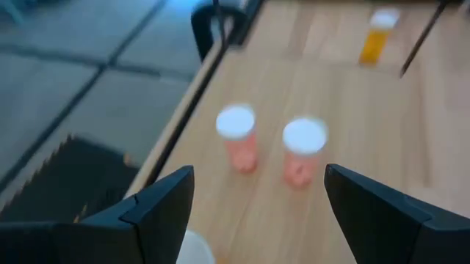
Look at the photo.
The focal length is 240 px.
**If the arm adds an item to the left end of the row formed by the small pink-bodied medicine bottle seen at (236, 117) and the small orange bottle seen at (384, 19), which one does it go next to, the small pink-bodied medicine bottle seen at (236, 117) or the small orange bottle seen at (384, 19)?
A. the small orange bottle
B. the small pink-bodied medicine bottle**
B

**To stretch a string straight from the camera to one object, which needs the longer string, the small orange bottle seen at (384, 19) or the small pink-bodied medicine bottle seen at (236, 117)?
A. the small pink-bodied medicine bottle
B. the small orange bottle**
B

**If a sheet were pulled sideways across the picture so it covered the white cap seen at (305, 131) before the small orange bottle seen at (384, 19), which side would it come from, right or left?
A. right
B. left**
B

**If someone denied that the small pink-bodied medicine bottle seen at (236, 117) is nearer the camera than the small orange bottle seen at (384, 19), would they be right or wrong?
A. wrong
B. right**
A

